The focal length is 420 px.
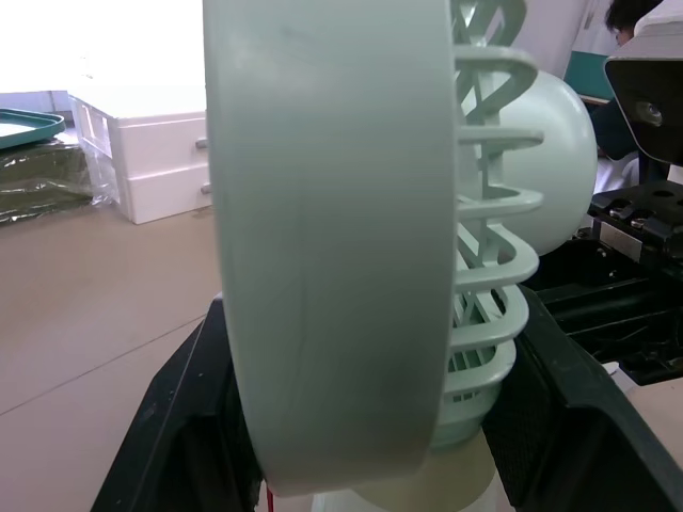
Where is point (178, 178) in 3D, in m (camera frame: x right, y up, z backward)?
(-0.163, 0.073, -0.415)

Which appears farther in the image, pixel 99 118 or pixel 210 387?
pixel 99 118

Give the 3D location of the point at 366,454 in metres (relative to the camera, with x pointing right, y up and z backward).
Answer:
(0.004, -0.030, -0.062)

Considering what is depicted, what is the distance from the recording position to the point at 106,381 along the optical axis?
246 mm

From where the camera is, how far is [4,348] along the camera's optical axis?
258 mm

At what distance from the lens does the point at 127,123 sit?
36.9 cm

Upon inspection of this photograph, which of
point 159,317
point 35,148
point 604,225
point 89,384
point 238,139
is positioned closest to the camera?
point 238,139

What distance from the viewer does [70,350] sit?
0.862 feet

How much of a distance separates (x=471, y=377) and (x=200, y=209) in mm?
427

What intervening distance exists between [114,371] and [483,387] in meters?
0.255

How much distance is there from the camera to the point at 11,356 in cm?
25.3

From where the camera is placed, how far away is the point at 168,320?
297 millimetres

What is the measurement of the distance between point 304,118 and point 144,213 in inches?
15.67

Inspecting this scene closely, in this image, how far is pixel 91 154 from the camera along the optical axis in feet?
1.315

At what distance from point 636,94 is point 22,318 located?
355mm

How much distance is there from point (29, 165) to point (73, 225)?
0.204 feet

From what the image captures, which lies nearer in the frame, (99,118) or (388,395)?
(388,395)

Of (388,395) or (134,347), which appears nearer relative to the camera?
(388,395)

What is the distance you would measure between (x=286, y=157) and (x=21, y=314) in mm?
322

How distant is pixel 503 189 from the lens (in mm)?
69

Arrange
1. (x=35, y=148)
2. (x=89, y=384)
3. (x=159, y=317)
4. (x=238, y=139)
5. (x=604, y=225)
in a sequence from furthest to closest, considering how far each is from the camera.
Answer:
(x=35, y=148), (x=159, y=317), (x=89, y=384), (x=604, y=225), (x=238, y=139)

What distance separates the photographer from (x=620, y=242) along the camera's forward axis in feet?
0.411

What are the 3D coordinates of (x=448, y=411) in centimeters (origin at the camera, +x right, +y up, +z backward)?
(1.7, -2.5, -6.6)
